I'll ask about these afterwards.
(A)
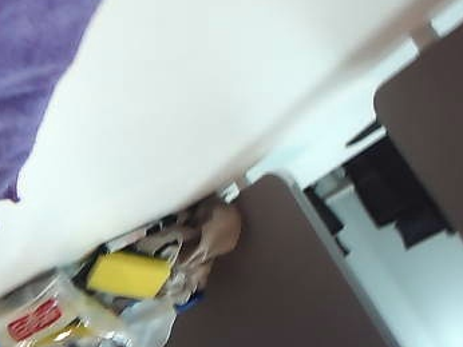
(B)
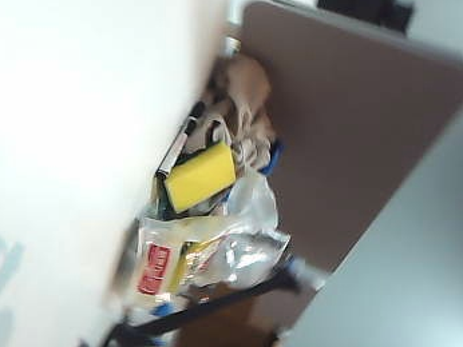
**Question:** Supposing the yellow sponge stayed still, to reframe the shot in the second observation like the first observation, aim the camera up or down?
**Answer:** up

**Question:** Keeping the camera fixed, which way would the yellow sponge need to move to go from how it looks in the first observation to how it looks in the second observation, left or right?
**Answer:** right

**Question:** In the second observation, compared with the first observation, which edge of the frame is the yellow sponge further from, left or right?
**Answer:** left

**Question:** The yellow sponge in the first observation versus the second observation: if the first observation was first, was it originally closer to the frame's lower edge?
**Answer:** yes

